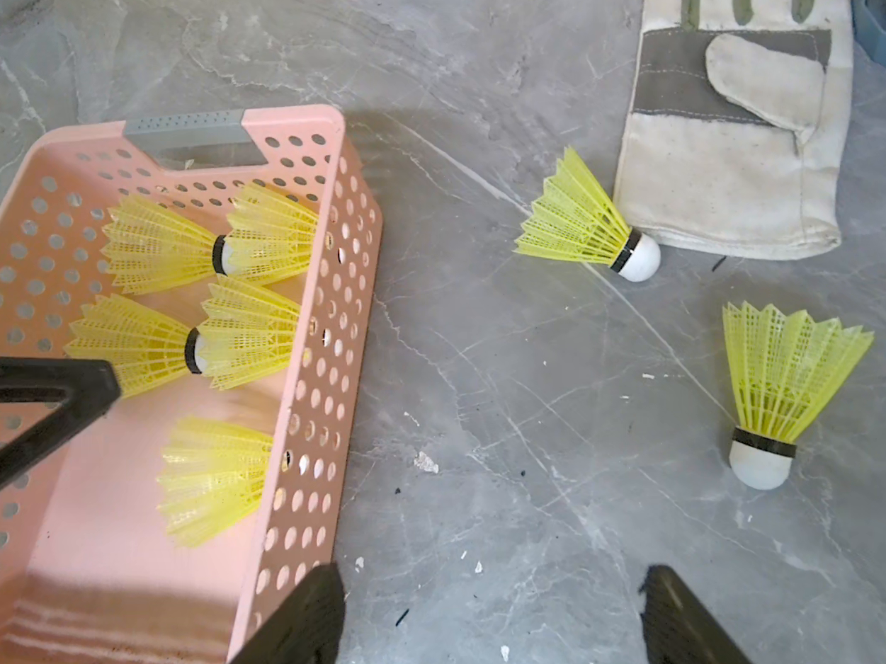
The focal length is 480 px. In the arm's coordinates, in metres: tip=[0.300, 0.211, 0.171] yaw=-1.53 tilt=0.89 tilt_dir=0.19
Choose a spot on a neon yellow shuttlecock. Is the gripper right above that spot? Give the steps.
Neon yellow shuttlecock: pixel (576, 226)
Going straight down, the gripper lands at: (540, 565)
Gap right in the picture: about 0.030 m
Gap up in the picture: about 0.159 m
Picture right, in the arm's axes = (cos(yaw), sin(yaw)) = (cos(-1.53), sin(-1.53)) = (0.041, -0.999)
Picture up, in the arm's axes = (-sin(yaw), cos(yaw)) = (0.999, 0.041)
Move = gap right * picture right + gap up * picture up = 0.030 * (0.041, -0.999) + 0.159 * (0.999, 0.041) = (0.160, -0.023) m
Target = tip + move = (0.300, 0.211) + (0.160, -0.023) = (0.460, 0.188) m
Distance to move = sqrt(0.160^2 + (-0.023)^2) = 0.162 m
Lined up (within 0.02 m)? 0.162 >= 0.02, so no
